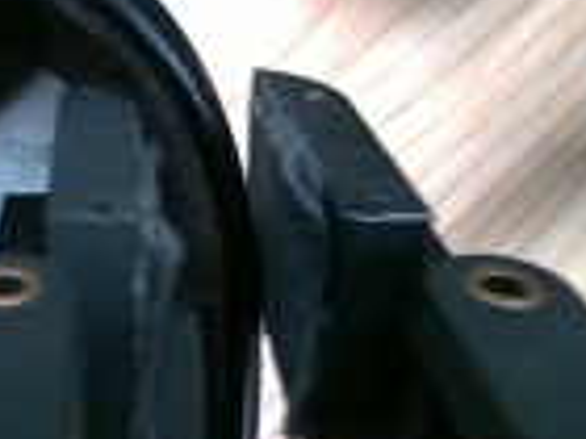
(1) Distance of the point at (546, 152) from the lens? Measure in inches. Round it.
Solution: 9in
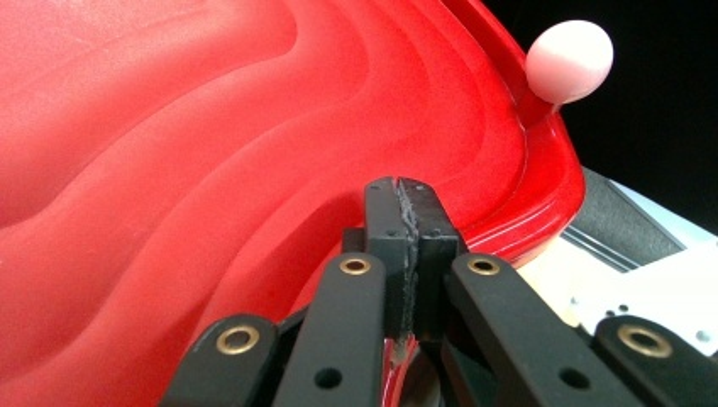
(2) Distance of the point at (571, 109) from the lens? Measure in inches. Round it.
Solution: 29in
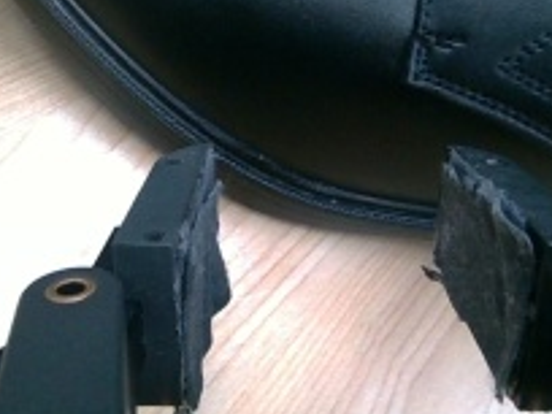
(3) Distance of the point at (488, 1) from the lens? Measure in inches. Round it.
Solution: 5in
